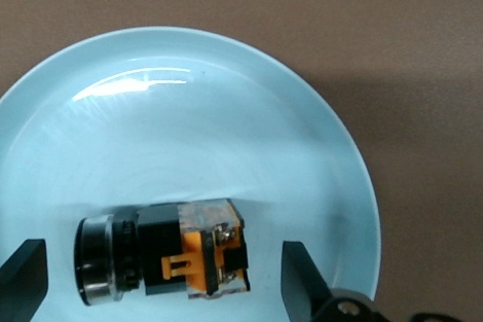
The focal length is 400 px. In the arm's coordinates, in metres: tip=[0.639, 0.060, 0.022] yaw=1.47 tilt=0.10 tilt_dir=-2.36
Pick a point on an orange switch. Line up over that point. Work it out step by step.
Orange switch: at (166, 261)
Going straight down, the gripper lands at: (164, 263)
Offset right in the image ≈ 0.003 m
Offset up in the image ≈ 0.006 m
Image right, in the arm's axes = (cos(yaw), sin(yaw)) = (cos(1.47), sin(1.47)) = (0.101, 0.995)
Image up, in the arm's axes = (-sin(yaw), cos(yaw)) = (-0.995, 0.101)
Move = offset right × image right + offset up × image up = 0.003 × (0.101, 0.995) + 0.006 × (-0.995, 0.101) = (-0.006, 0.004) m
Target = tip + move = (0.639, 0.060) + (-0.006, 0.004) = (0.633, 0.064) m
Distance to move = √((-0.006)² + 0.004²) = 0.007 m
Lined up to begin with (within 0.02 m)? 0.007 < 0.02, so yes
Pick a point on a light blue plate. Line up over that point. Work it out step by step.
Light blue plate: at (165, 117)
Going straight down, the gripper lands at: (164, 263)
Offset right in the image ≈ 0.000 m
Offset up in the image ≈ 0.059 m
Image right, in the arm's axes = (cos(yaw), sin(yaw)) = (cos(1.47), sin(1.47)) = (0.101, 0.995)
Image up, in the arm's axes = (-sin(yaw), cos(yaw)) = (-0.995, 0.101)
Move = offset right × image right + offset up × image up = 0.000 × (0.101, 0.995) + 0.059 × (-0.995, 0.101) = (-0.059, 0.006) m
Target = tip + move = (0.639, 0.060) + (-0.059, 0.006) = (0.580, 0.066) m
Distance to move = √((-0.059)² + 0.006²) = 0.059 m
Lined up to begin with (within 0.02 m)? 0.059 ≥ 0.02, so no
